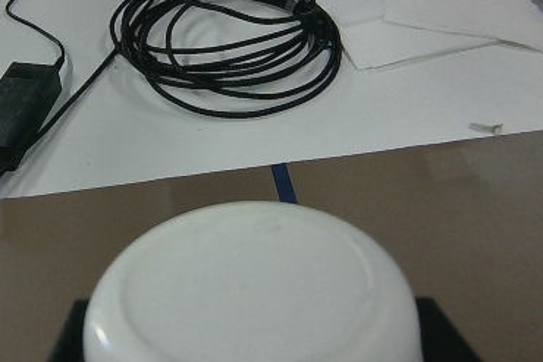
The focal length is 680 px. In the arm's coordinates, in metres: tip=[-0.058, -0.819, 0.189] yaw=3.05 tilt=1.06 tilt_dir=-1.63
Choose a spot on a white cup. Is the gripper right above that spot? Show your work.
White cup: pixel (248, 318)
Spot straight below the gripper: (251, 330)
Gap right in the picture ≈ 0.000 m
Gap up in the picture ≈ -0.028 m
Picture right, in the arm's axes = (cos(yaw), sin(yaw)) = (cos(3.05), sin(3.05)) = (-0.996, 0.091)
Picture up, in the arm's axes = (-sin(yaw), cos(yaw)) = (-0.091, -0.996)
Move = gap right × picture right + gap up × picture up = 0.000 × (-0.996, 0.091) + (-0.028) × (-0.091, -0.996) = (0.003, 0.028) m
Goal = tip + move = (-0.058, -0.819) + (0.003, 0.028) = (-0.055, -0.791) m
Distance to move = √(0.003² + 0.028²) = 0.028 m
Lined up (within 0.02 m)? 0.028 ≥ 0.02, so no
